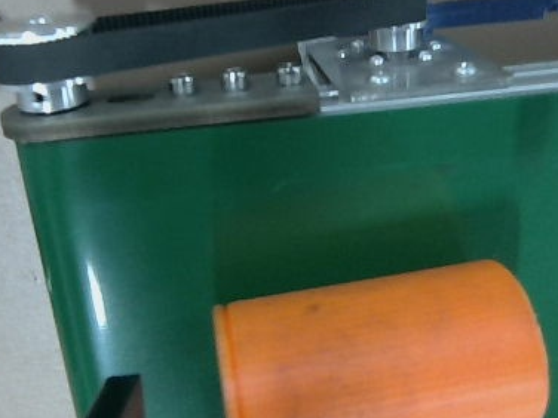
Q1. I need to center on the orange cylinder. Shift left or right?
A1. right

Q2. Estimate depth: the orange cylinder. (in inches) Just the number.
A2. 6.7

